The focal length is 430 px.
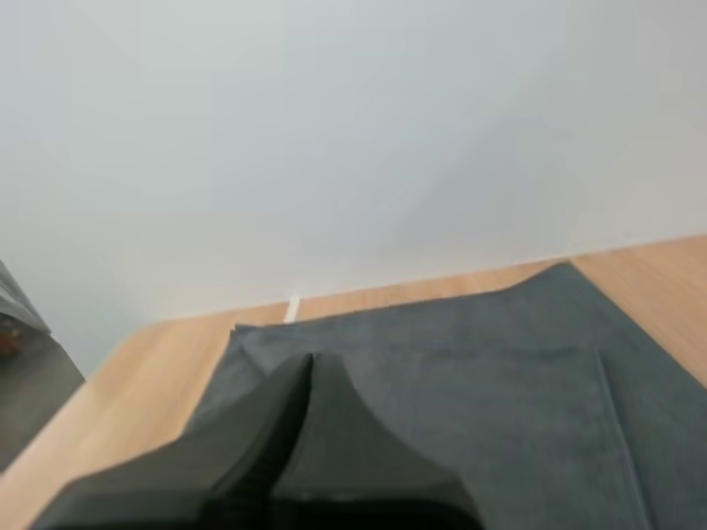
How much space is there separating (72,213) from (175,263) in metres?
0.124

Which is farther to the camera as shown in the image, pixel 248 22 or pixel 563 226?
pixel 563 226

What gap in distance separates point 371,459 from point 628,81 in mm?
465

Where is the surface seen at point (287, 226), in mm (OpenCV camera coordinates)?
(-82, -39, 483)

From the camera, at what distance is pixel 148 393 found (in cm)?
41.3

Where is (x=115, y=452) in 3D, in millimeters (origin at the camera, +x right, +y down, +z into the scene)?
(-203, 158, 352)

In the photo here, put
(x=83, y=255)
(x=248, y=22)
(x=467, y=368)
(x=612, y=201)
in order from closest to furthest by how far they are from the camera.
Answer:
(x=467, y=368), (x=248, y=22), (x=612, y=201), (x=83, y=255)

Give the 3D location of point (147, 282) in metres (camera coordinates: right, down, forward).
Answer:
(-0.261, 0.025, 0.523)

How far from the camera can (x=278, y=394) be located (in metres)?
0.092

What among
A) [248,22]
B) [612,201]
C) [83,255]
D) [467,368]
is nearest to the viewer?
[467,368]

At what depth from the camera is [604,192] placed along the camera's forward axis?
1.478 feet

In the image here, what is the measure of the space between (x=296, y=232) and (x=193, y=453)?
16.91 inches

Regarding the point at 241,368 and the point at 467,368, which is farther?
the point at 241,368

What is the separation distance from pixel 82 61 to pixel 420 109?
32.8 centimetres

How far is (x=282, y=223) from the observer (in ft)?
1.579

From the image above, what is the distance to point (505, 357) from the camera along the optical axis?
13.93 inches

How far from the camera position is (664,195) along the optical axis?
449mm

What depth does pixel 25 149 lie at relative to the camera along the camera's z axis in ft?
1.477

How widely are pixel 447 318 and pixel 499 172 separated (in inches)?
6.36

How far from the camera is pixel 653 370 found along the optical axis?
310 mm

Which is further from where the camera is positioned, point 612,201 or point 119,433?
point 612,201

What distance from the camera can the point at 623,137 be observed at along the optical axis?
0.424 m

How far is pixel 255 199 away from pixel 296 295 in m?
0.127
